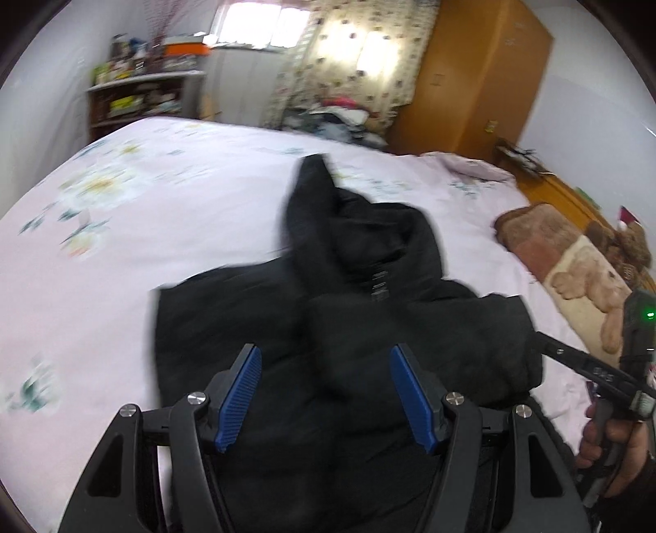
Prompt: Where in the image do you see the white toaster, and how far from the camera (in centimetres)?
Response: There isn't a white toaster in this view.

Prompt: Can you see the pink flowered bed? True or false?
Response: true

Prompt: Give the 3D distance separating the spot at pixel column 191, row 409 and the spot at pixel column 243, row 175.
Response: 49.6 cm or so.

